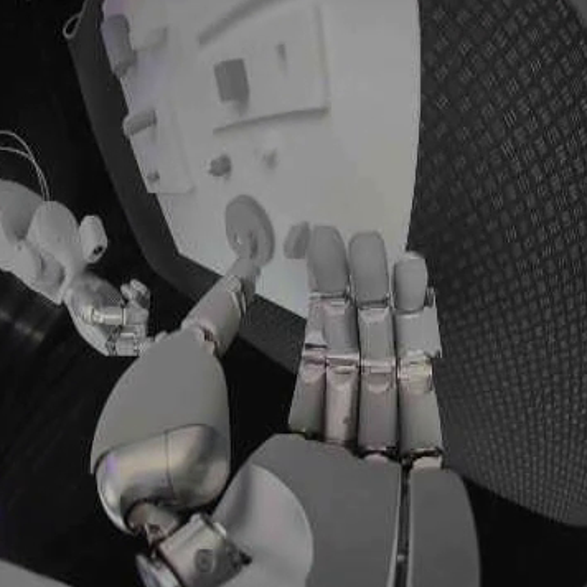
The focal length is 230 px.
Are the camera and the task board located at column 361, row 111 more than 80 mm apart? Return JSON. -> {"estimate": true}
The spot at column 289, row 56 — depth in millimetres? Return JSON. -> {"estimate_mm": 101}
The spot at column 136, row 291 — depth in millimetres? Return JSON. -> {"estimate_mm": 280}
what is distance of the spot at column 180, row 121 to the camera
Measure in millimetres. Return JSON. -> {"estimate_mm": 186}
is the spot at column 365, row 98 more distant from the lens than the spot at column 175, row 136
Return JSON. -> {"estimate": false}
